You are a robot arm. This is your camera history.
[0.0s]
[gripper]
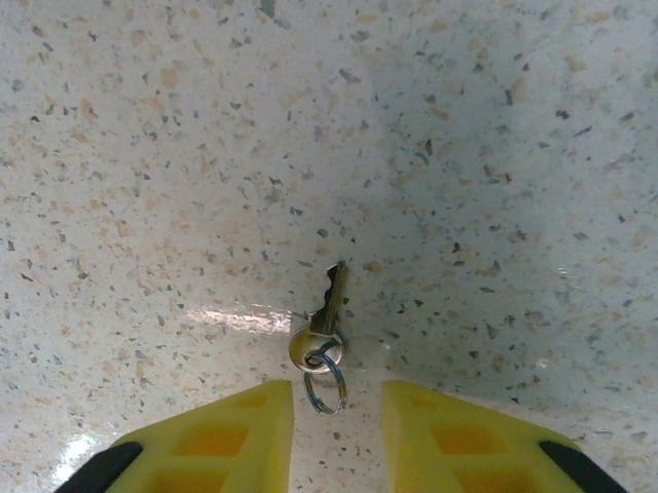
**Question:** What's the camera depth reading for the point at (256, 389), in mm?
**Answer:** approximately 85 millimeters

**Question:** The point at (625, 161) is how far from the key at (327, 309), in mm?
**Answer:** approximately 67 millimeters

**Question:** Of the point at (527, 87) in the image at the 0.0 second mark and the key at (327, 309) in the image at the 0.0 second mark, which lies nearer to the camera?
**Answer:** the point at (527, 87) in the image at the 0.0 second mark

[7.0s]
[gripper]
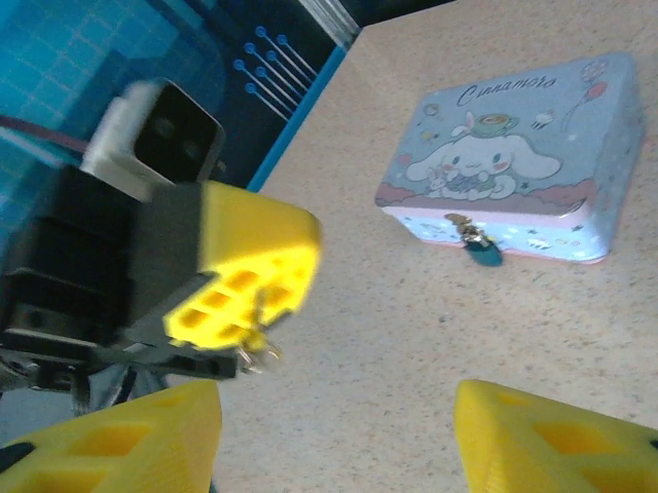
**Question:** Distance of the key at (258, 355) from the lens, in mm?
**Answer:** approximately 144 millimeters

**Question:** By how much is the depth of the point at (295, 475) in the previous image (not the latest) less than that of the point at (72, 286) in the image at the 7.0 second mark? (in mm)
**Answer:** 20 millimeters

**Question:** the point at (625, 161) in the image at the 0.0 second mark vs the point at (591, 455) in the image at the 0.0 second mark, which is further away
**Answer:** the point at (591, 455) in the image at the 0.0 second mark

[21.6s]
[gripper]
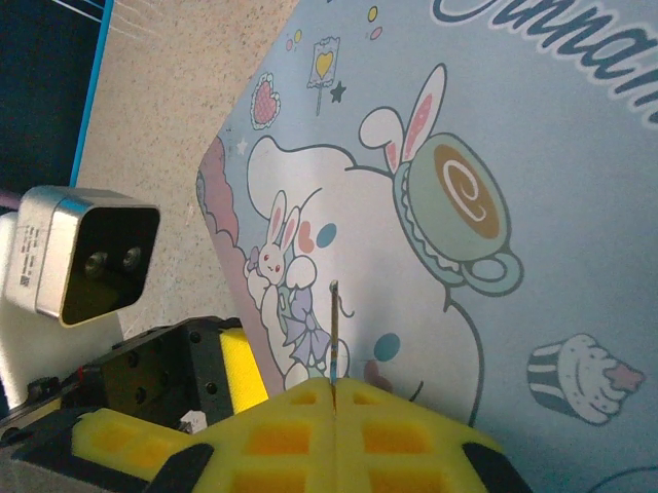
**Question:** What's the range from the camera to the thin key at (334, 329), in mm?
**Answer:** approximately 98 millimeters

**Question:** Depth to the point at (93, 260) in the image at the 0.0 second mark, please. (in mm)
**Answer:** approximately 111 millimeters

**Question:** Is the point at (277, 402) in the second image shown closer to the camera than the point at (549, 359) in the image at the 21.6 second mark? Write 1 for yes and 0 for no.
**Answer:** 0

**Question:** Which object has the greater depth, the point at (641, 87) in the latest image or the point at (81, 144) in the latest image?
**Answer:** the point at (81, 144) in the latest image

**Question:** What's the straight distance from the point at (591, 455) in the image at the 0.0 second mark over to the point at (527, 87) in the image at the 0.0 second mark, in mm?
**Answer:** approximately 86 millimeters

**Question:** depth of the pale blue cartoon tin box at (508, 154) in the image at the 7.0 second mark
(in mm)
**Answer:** approximately 289 millimeters

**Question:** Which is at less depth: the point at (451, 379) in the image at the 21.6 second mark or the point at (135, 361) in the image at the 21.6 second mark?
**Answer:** the point at (451, 379) in the image at the 21.6 second mark

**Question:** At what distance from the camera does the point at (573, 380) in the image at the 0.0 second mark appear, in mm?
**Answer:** approximately 90 millimeters

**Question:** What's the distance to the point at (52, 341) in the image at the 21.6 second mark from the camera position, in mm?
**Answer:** approximately 145 millimeters

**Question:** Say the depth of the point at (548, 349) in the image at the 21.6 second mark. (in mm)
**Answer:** approximately 68 millimeters

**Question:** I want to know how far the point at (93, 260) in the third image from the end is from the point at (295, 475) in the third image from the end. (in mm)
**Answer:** approximately 86 millimeters

